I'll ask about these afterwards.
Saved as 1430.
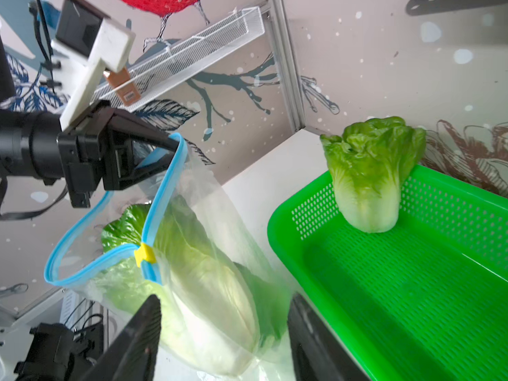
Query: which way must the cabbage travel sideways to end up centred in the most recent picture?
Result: left
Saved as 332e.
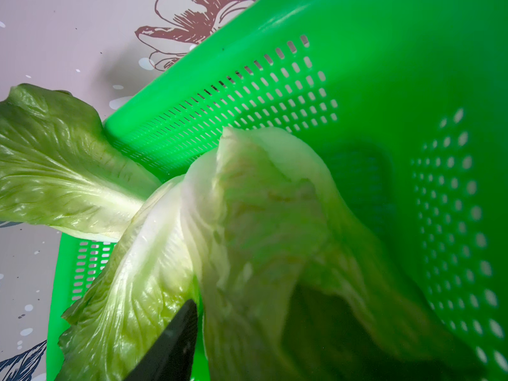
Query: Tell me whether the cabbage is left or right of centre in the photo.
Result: left
